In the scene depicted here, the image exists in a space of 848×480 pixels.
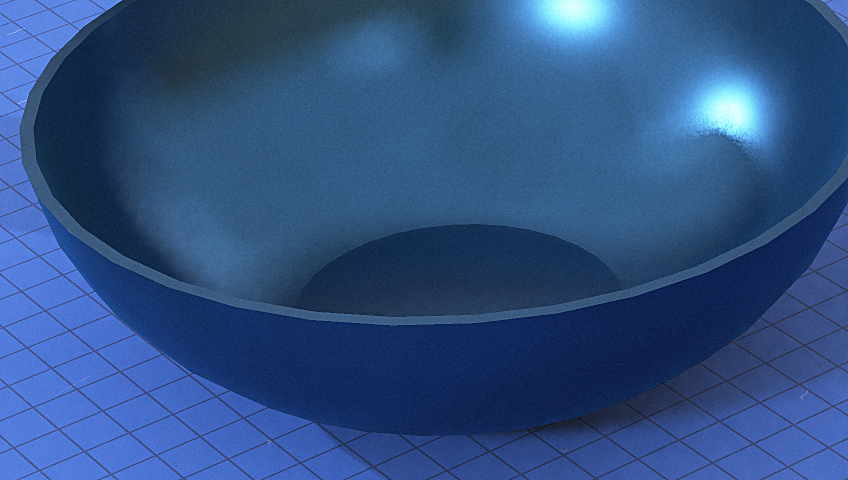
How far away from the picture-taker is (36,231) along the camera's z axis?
81.0cm

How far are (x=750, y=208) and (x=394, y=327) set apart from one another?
13.5cm

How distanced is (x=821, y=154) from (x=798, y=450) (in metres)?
0.072

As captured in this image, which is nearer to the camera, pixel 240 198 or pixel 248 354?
pixel 248 354

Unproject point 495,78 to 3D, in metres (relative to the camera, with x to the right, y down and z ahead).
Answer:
(0.017, -0.038, 0.814)

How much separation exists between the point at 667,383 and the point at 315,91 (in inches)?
4.89

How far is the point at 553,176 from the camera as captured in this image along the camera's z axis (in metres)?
0.802

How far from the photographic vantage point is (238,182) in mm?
793

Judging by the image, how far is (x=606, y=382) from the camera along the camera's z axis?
2.236ft

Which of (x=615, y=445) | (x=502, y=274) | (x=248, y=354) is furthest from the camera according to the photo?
(x=502, y=274)

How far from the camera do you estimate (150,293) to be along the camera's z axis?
681 millimetres

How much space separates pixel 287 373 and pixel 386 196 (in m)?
0.133

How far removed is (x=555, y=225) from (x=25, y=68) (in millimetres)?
167

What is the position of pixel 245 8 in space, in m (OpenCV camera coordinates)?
(-0.042, -0.054, 0.804)

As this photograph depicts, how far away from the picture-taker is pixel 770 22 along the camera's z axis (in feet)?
2.551

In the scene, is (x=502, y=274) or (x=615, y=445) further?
(x=502, y=274)

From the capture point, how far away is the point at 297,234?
791 millimetres

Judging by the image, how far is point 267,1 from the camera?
2.646ft

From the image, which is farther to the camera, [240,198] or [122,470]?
[240,198]

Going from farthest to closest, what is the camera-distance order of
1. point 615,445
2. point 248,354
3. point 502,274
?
point 502,274 > point 615,445 > point 248,354

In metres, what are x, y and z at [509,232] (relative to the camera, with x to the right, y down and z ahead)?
(0.020, -0.002, 0.790)

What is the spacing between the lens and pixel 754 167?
0.772 m

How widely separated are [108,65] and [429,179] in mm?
83
